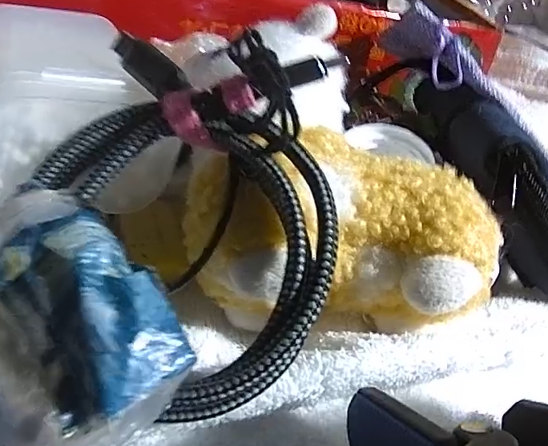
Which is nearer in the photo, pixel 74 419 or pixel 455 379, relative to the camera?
pixel 74 419

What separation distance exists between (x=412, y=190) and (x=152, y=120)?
0.275ft

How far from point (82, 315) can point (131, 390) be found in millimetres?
21

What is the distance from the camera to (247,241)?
6.85 inches

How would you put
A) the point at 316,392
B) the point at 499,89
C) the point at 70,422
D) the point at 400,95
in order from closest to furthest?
the point at 70,422, the point at 316,392, the point at 400,95, the point at 499,89

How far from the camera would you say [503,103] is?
0.805 ft

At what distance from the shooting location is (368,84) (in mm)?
289

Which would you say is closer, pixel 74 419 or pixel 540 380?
pixel 74 419

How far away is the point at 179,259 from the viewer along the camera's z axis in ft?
0.620

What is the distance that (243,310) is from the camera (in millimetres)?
180

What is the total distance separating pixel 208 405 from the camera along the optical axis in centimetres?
14.2

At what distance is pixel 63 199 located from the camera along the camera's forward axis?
154mm

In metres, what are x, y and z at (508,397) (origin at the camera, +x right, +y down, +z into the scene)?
(0.083, 0.058, 0.189)

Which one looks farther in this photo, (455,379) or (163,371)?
(455,379)

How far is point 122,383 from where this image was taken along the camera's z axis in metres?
0.122

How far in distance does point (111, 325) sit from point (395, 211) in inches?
3.76

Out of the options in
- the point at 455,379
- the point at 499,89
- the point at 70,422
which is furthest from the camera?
the point at 499,89

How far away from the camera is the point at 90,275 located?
137mm

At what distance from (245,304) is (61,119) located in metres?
0.079

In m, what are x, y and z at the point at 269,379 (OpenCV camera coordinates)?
(0.000, 0.039, 0.149)

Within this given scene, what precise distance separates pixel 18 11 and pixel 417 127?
0.169m

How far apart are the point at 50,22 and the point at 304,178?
0.362 ft

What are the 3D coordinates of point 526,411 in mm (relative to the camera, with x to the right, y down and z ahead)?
(74, 51, 154)
